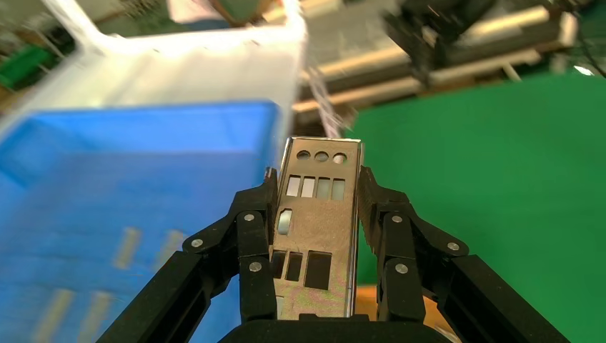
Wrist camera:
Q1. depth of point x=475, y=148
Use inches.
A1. 25.0 in.

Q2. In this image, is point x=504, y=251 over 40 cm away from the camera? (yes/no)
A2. Yes.

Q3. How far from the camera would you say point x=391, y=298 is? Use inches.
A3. 3.3 in.

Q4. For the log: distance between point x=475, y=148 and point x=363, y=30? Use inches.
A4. 25.1 in.

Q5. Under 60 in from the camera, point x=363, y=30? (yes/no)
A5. Yes.

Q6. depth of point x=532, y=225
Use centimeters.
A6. 50.4 cm.

